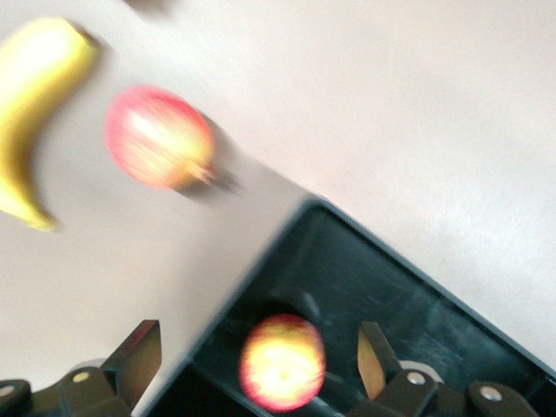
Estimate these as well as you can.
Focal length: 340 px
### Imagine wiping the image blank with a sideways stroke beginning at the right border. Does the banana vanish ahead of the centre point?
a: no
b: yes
a: no

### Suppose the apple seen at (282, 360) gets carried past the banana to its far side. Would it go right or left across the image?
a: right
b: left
b: left

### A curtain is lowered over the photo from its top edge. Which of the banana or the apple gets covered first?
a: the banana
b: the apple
a: the banana

